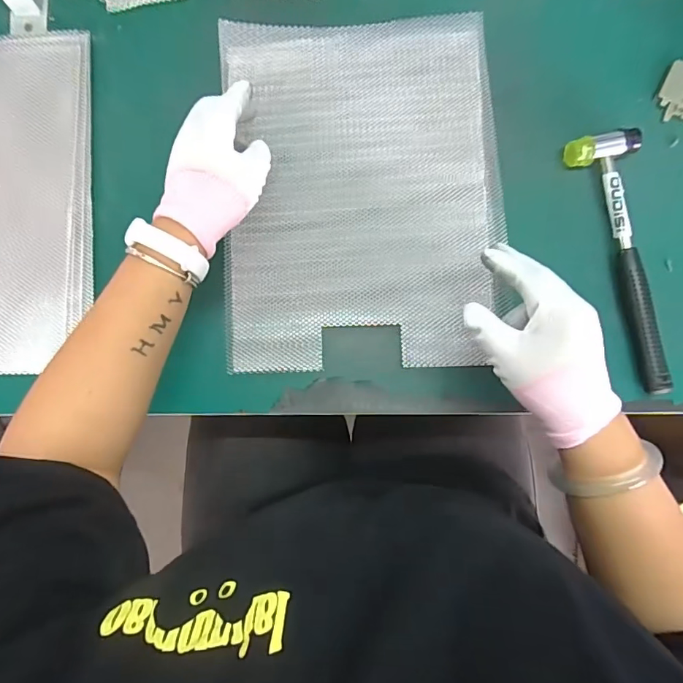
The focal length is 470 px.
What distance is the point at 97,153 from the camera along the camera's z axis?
471mm

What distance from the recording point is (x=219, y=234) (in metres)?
0.387

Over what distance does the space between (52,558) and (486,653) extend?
0.232m

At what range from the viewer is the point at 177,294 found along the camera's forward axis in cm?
36.9

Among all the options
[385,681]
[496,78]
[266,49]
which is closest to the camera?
[385,681]

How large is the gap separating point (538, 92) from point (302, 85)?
0.234 meters

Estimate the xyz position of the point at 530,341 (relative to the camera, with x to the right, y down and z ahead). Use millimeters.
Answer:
(141, 1, 366)

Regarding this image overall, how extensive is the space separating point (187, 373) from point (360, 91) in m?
0.315

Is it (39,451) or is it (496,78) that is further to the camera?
(496,78)

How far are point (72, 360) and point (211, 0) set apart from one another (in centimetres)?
40.5

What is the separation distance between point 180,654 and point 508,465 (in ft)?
1.555

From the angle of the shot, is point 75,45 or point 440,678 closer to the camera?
point 440,678

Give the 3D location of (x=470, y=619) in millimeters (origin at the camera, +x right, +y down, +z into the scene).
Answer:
(67, 146, 247)

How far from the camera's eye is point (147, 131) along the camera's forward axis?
1.601 ft

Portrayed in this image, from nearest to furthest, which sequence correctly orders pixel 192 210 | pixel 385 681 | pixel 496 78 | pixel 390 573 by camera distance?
pixel 385 681, pixel 390 573, pixel 192 210, pixel 496 78

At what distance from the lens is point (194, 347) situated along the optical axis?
43.6 centimetres

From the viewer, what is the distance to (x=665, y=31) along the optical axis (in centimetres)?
49.0

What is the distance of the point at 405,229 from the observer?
18.10 inches

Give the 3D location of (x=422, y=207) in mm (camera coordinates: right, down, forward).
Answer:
(75, -126, 457)

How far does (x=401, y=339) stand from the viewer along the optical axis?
0.456 meters

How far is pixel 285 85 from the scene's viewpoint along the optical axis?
1.488 feet

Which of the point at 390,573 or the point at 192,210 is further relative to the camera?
the point at 192,210

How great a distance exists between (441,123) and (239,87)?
0.186 meters
